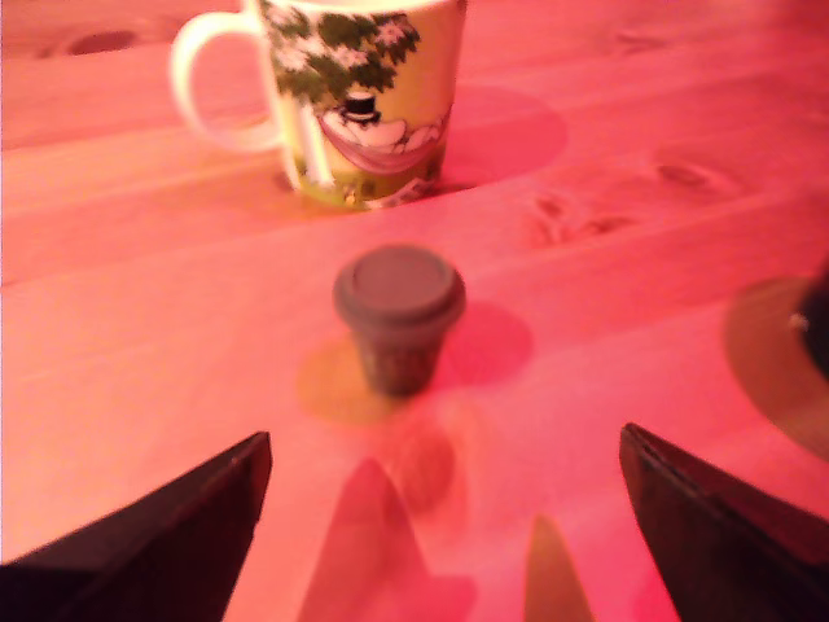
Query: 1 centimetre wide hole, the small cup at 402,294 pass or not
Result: No.
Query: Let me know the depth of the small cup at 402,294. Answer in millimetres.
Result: 151
